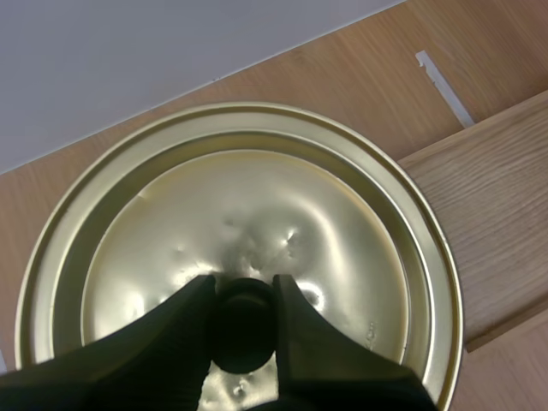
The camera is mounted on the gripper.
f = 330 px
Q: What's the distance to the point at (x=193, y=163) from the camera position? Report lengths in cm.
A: 15.4
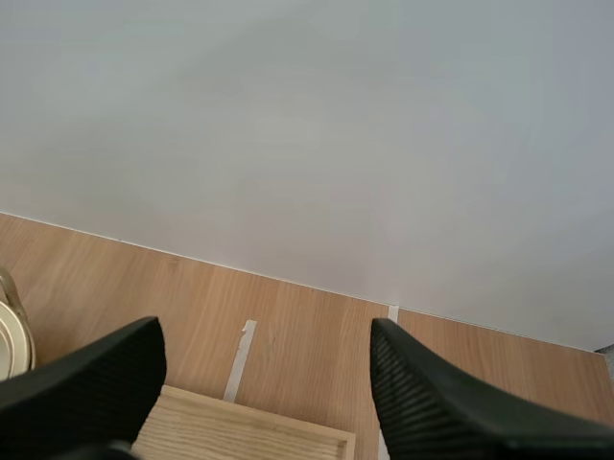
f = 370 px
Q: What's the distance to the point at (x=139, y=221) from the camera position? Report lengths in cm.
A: 41.4
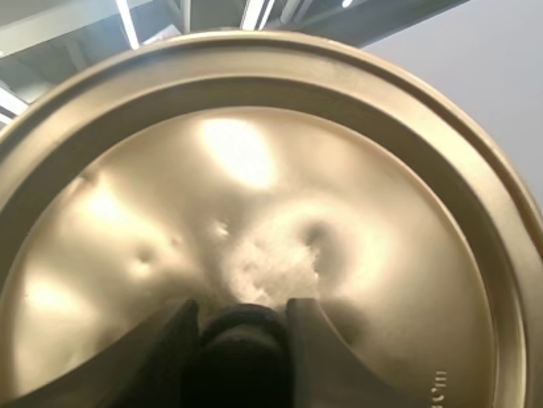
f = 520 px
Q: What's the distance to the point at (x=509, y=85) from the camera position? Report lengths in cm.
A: 49.2
